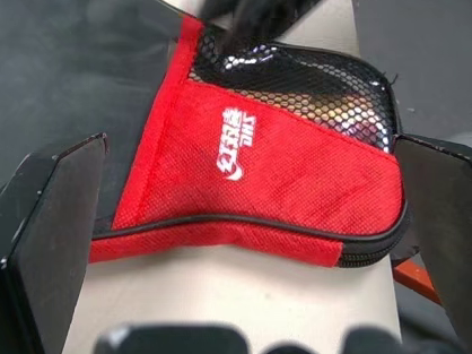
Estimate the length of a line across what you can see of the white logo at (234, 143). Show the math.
Real size ≈ 1.5 cm
Edges: (220, 142), (250, 146)
Apparent size = √((250 − 220)² + (146 − 142)²) = 30 px
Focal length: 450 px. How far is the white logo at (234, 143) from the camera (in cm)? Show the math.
Distance from the camera = focal length × real size / apparent size = 450 × 1.5 / 30 = 22.5 cm
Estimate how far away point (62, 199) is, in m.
0.08
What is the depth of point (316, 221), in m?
0.20
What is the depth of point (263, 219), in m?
0.19
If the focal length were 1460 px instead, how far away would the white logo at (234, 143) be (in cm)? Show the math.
Distance from the camera = focal length × real size / apparent size = 1460 × 1.5 / 30 = 73.0 cm
